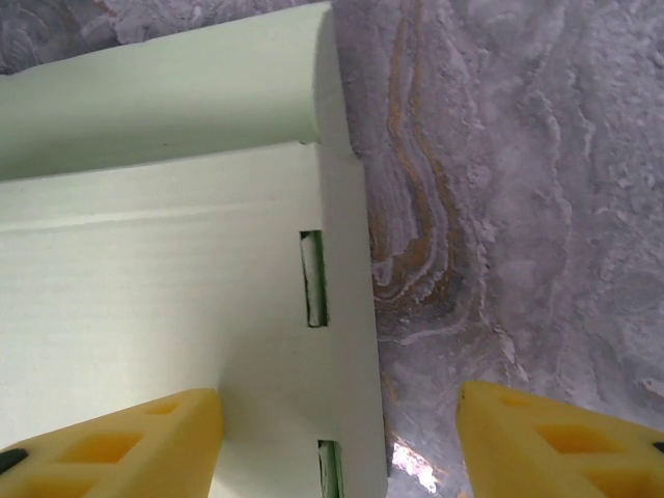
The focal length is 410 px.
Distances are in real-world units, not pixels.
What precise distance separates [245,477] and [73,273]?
0.063 meters

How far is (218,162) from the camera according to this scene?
83 mm

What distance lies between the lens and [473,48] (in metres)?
0.108

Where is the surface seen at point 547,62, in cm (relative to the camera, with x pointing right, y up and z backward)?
(5.5, 4.8, -10.4)

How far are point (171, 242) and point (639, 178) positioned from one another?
0.115 m

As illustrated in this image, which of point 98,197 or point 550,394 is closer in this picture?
point 98,197

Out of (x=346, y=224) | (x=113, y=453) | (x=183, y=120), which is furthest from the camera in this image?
(x=183, y=120)

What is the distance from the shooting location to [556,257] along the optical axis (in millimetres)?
108

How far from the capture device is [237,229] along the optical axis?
0.084 meters

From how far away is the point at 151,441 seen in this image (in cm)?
6.6

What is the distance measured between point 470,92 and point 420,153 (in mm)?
20

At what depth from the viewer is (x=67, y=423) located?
103 mm

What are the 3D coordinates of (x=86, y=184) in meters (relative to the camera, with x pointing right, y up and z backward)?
(-0.057, 0.015, -0.093)

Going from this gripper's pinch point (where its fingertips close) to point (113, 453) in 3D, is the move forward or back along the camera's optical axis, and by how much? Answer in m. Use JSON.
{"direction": "back", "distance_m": 0.021}

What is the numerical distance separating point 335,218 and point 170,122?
6.5cm

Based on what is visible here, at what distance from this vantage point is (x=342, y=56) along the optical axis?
4.60 inches

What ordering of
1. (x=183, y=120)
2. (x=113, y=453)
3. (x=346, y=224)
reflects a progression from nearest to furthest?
(x=113, y=453), (x=346, y=224), (x=183, y=120)

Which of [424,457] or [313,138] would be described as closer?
[313,138]

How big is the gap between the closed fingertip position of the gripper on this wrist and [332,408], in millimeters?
10

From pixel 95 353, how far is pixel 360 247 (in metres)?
0.071

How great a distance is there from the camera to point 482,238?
0.113 meters

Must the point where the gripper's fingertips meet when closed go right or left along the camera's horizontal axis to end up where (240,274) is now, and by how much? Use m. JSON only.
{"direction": "left", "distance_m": 0.021}

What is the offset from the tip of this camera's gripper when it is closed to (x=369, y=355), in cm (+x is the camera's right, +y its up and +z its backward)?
(0.9, 0.6, -1.9)

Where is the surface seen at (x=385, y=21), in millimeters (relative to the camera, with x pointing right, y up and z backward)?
(15, 64, -113)

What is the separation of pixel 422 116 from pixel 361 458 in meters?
0.092

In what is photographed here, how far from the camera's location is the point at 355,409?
0.313ft

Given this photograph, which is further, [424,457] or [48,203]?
[424,457]
